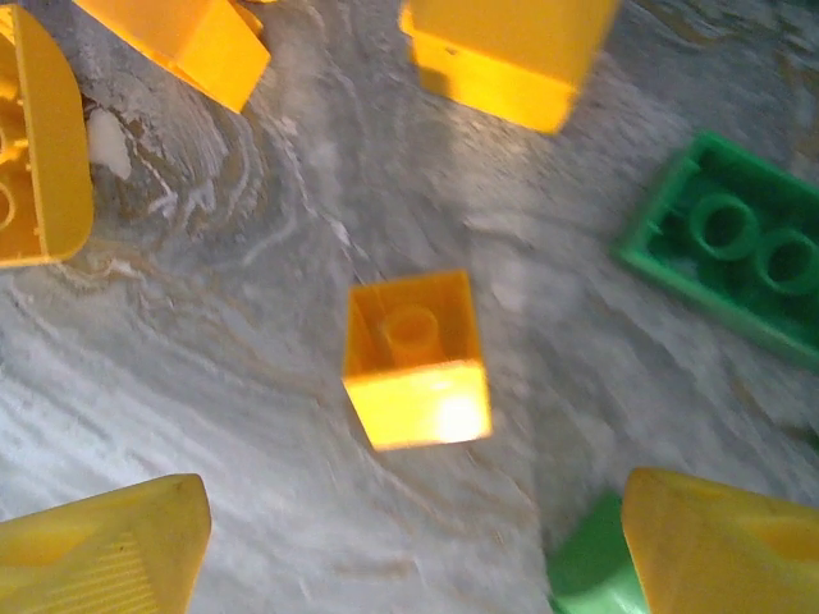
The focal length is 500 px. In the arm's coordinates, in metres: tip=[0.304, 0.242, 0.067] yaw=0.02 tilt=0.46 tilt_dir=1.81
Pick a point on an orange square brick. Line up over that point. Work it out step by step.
Orange square brick: pixel (416, 358)
Spot straight below the gripper: (429, 450)
Error right in the image: about -0.002 m
Error up in the image: about 0.024 m
Image right, in the arm's axes = (cos(yaw), sin(yaw)) = (cos(0.02), sin(0.02)) = (1.000, 0.020)
Image up, in the arm's axes = (-sin(yaw), cos(yaw)) = (-0.020, 1.000)
Move = error right * image right + error up * image up = -0.002 * (1.000, 0.020) + 0.024 * (-0.020, 1.000) = (-0.002, 0.024) m
New position = tip + move = (0.304, 0.242) + (-0.002, 0.024) = (0.302, 0.266) m
Distance to move = sqrt((-0.002)^2 + 0.024^2) = 0.024 m
Lined up already (within 0.02 m)? 0.024 >= 0.02, so no
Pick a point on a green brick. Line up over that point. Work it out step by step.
Green brick: pixel (736, 243)
Spot straight below the gripper: (429, 450)
Error right in the image: about 0.071 m
Error up in the image: about 0.049 m
Image right, in the arm's axes = (cos(yaw), sin(yaw)) = (cos(0.02), sin(0.02)) = (1.000, 0.020)
Image up, in the arm's axes = (-sin(yaw), cos(yaw)) = (-0.020, 1.000)
Move = error right * image right + error up * image up = 0.071 * (1.000, 0.020) + 0.049 * (-0.020, 1.000) = (0.070, 0.050) m
New position = tip + move = (0.304, 0.242) + (0.070, 0.050) = (0.374, 0.292) m
Distance to move = sqrt(0.070^2 + 0.050^2) = 0.086 m
Lined up already (within 0.02 m)? 0.086 >= 0.02, so no
